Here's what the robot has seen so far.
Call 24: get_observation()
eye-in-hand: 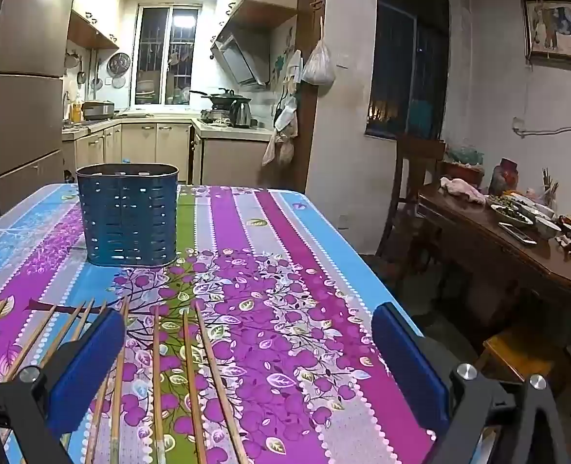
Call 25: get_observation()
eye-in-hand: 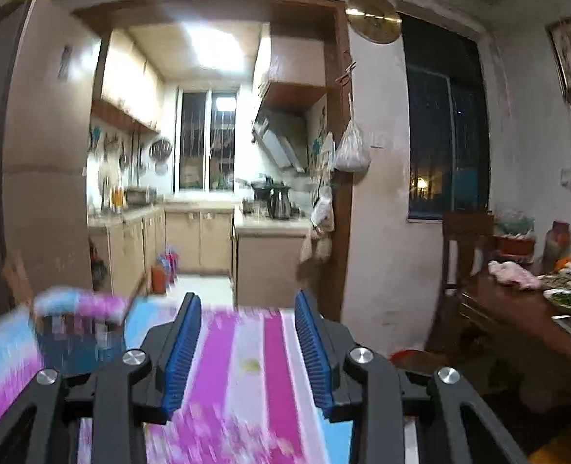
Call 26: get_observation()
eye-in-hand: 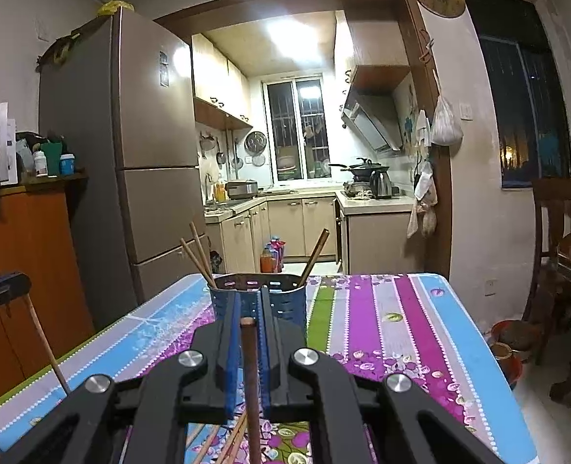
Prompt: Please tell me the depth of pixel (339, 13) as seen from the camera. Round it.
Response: 1.8 metres

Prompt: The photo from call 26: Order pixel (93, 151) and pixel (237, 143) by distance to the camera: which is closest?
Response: Pixel (93, 151)

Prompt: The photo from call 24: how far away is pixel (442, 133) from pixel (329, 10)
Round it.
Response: 1.3 metres

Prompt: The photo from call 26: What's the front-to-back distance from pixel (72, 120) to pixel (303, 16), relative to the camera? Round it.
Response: 1.1 metres

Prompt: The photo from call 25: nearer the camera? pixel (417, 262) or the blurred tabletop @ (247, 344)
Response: The blurred tabletop @ (247, 344)

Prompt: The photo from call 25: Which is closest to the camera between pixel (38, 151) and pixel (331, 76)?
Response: Pixel (38, 151)

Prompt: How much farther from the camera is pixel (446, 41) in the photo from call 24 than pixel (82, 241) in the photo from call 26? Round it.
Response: 0.7 metres

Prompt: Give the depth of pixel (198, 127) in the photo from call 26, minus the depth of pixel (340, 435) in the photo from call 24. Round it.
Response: 2.6 metres

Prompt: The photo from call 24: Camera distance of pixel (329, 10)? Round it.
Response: 1.3 metres

